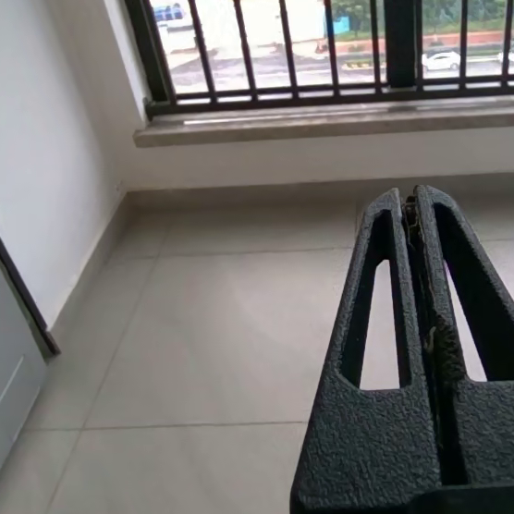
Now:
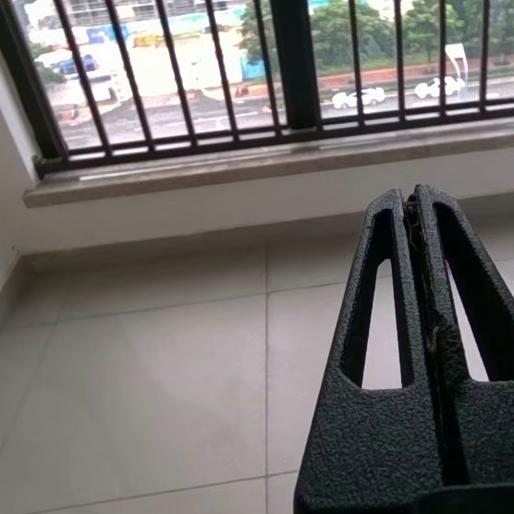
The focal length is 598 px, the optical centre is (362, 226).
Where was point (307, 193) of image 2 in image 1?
[401, 153]
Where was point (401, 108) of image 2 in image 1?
[504, 73]
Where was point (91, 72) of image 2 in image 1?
[200, 19]
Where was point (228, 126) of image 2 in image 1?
[330, 80]
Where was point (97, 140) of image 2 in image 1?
[204, 87]
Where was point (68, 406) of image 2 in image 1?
[169, 335]
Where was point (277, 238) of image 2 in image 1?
[368, 194]
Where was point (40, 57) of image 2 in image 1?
[153, 3]
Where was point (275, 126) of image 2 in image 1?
[375, 83]
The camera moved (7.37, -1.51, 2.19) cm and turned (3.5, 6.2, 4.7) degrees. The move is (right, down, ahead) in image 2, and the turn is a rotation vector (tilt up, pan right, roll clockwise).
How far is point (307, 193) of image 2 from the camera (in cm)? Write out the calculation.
In image 1: (401, 153)
Lens distortion: small
Without the rotation = (401, 153) rotated by (-3.5, -6.2, -4.7) degrees = (332, 190)
Shift in x = 332 - 307 = 25 px
Pixels from centre = 332 - 362 = -30 px
Depth = (focal length · move right - pixels from centre · move ahead) / shift = (598 · 7.37 - (-30) · 2.19) / 25 = (4407.26 - (-65.7)) / 25 = 4472.96 / 25 = 178.9 cm
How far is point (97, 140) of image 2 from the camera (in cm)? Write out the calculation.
In image 1: (204, 87)
Lens distortion: small
Without the rotation = (204, 87) rotated by (-3.5, -6.2, -4.7) degrees = (125, 137)
Shift in x = 125 - 97 = 28 px
Pixels from centre = 125 - 362 = -237 px
Depth = (focal length · move right - pixels from centre · move ahead) / shift = (598 · 7.37 - (-237) · 2.19) / 28 = (4407.26 - (-519.03)) / 28 = 4926.29 / 28 = 175.9 cm
